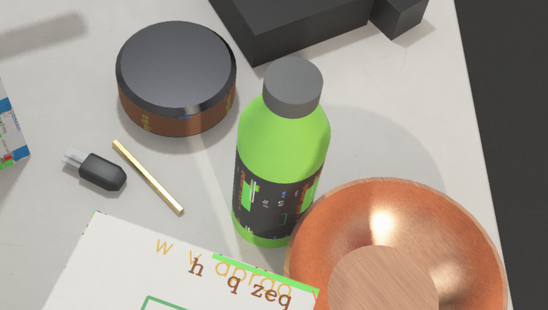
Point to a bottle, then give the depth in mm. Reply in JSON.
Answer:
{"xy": [279, 153], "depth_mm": 379}

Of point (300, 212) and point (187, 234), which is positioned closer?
point (300, 212)

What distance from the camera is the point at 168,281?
28.4cm

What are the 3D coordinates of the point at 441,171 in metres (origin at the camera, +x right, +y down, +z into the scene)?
(0.120, 0.012, 0.517)

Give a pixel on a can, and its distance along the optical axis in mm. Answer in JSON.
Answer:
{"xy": [176, 78], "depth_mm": 496}

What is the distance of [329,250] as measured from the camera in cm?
46.5

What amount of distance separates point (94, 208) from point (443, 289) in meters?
0.235

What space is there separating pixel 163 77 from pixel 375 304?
0.209 metres

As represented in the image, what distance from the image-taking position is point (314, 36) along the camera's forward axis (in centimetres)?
55.7

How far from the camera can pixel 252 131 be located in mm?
383

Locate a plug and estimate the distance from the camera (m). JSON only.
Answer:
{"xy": [95, 169], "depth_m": 0.480}

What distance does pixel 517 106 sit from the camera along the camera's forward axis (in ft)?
5.609

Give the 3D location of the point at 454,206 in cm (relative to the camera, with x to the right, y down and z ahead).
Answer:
(11.5, 3.3, 45.7)

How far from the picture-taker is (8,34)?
547 mm

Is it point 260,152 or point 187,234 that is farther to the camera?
point 187,234

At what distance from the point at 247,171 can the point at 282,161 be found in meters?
0.030

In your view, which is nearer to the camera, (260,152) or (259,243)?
(260,152)

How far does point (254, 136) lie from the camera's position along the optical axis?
38.2 cm

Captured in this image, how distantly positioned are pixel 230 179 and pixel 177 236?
0.056 m

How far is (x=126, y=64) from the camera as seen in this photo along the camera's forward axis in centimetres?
49.9
